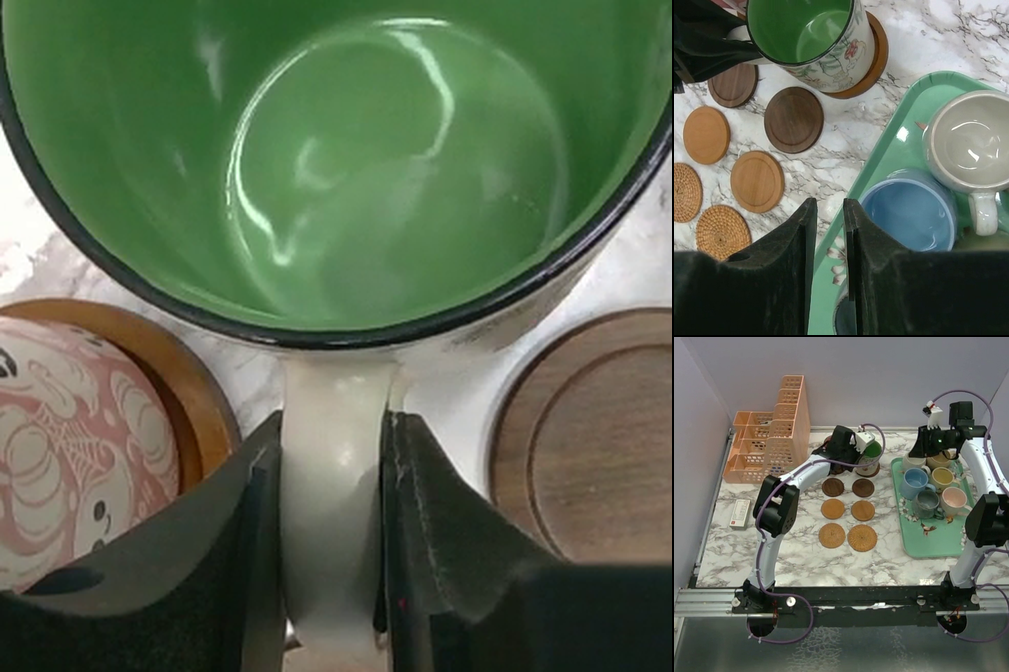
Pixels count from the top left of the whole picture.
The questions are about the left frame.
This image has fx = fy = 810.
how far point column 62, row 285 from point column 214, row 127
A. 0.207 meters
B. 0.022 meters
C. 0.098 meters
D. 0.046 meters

C.

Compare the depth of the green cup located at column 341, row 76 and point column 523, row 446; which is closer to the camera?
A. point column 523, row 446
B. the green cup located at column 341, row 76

B.

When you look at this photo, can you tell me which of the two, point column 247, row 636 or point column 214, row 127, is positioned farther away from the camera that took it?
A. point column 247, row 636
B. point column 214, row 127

B.

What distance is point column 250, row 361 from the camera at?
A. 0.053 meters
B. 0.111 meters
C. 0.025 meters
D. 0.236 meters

D.

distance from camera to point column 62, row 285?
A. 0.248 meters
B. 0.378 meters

A.

